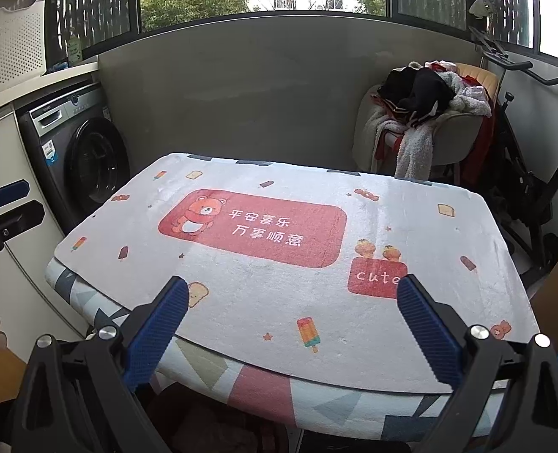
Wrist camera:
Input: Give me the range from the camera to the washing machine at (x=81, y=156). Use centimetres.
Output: Estimated at 84.2 centimetres.
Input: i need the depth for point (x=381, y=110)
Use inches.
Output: Maybe 43.0 inches.
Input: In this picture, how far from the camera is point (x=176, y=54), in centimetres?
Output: It's 97.8 centimetres away.
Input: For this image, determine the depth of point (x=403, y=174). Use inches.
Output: 38.1 inches or so.
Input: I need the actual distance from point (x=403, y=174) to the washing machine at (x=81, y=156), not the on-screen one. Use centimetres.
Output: Close to 136.5 centimetres.
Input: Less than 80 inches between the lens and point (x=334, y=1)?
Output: Yes.
